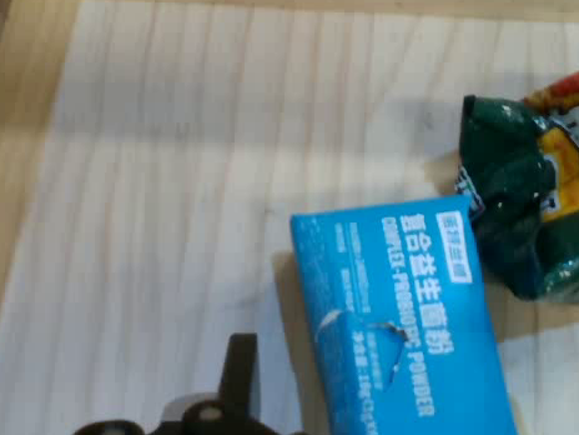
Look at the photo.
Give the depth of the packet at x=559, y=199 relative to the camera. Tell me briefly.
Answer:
Around 224 millimeters.
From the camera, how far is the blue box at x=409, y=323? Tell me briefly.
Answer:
Around 209 millimeters.
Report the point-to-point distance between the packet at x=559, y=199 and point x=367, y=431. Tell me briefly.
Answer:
Around 89 millimeters, point to point.
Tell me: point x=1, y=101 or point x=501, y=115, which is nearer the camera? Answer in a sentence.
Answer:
Point x=501, y=115 is in front.
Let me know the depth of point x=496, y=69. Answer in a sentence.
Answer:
That's 292 millimeters.
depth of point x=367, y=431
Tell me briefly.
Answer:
Depth: 198 millimeters.
